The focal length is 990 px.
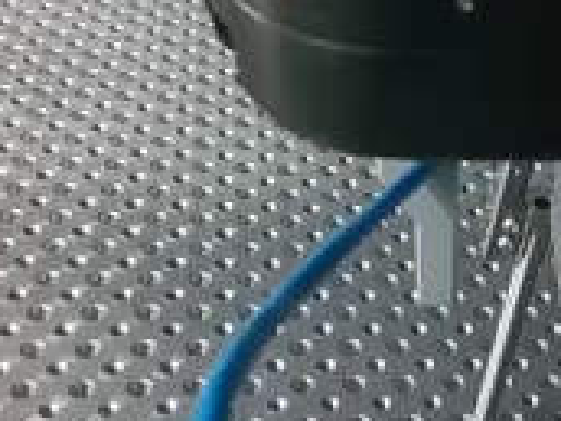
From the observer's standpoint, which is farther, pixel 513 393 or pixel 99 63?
pixel 99 63

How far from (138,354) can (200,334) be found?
0.96 inches

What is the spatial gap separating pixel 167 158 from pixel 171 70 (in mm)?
83

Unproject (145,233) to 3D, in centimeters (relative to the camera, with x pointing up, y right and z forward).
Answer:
(-1.0, -5.9, 45.0)

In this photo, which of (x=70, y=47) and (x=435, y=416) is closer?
(x=435, y=416)

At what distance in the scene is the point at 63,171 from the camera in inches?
18.95

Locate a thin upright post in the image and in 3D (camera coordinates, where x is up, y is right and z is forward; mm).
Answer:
(500, 341), at (-42, 70, 313)

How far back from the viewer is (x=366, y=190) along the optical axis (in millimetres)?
485

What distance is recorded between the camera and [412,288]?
1.407 feet

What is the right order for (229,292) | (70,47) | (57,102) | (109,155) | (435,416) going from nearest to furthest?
1. (435,416)
2. (229,292)
3. (109,155)
4. (57,102)
5. (70,47)

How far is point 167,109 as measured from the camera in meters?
0.529

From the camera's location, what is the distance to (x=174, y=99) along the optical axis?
1.761 ft

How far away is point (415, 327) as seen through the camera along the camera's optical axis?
1.354ft

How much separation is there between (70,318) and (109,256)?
3.9 centimetres

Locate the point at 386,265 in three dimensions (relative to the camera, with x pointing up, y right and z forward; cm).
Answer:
(-2.5, 4.7, 44.1)

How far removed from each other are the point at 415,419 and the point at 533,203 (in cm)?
12.8

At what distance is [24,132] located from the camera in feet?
1.658

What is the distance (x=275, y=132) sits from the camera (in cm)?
51.9
